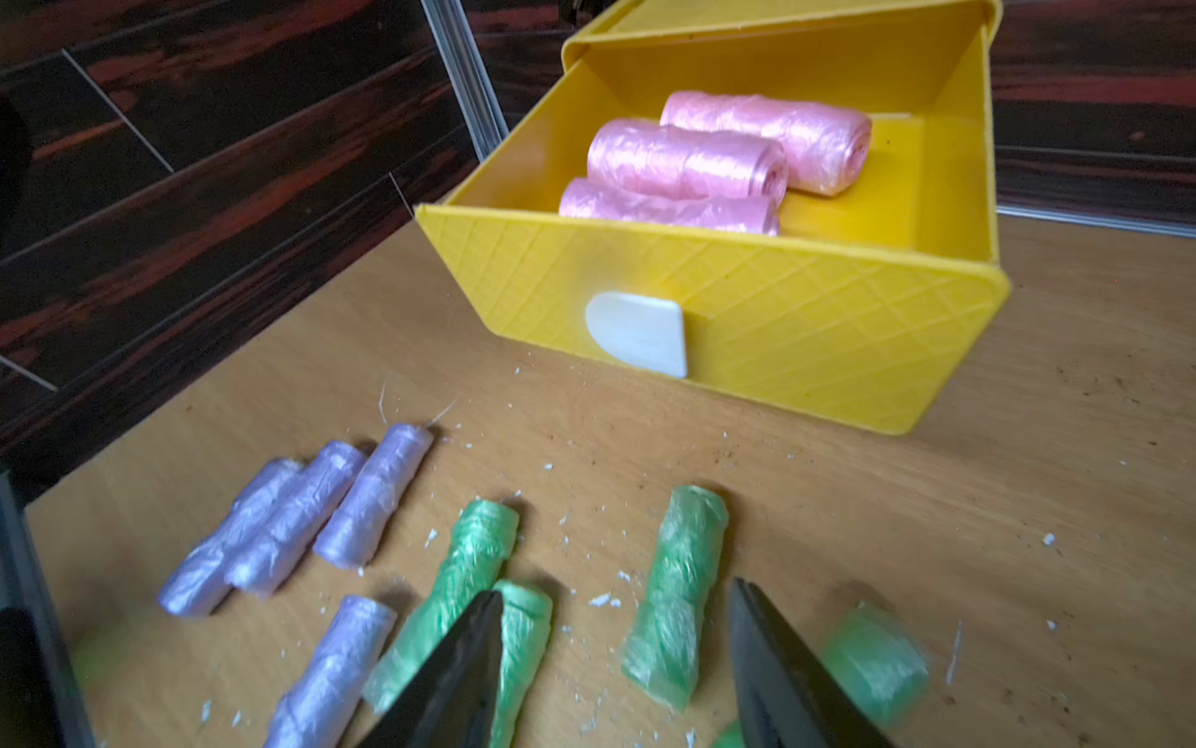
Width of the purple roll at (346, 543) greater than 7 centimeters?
No.
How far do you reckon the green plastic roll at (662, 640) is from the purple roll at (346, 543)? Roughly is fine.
I'd say 22 centimeters.
